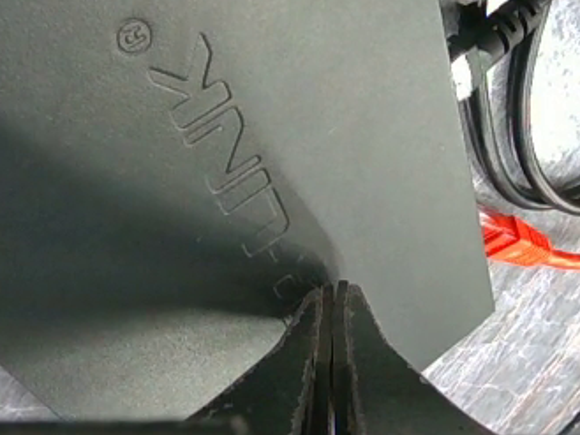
Please tell me whether the surface at (513, 7) or the surface at (228, 280) is farther from the camera. Return JSON.
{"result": "surface at (513, 7)"}

Next, the distance between the surface at (290, 307) and the surface at (312, 277). Measure in m. Return JSON.
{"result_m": 0.008}

Give me the depth of the surface at (402, 44). Measure in m. Return JSON.
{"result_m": 0.128}

Let me know the depth of the surface at (312, 277). Measure in m. Return JSON.
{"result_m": 0.147}

Let me know the depth of the surface at (164, 367). Measure in m. Return JSON.
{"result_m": 0.136}

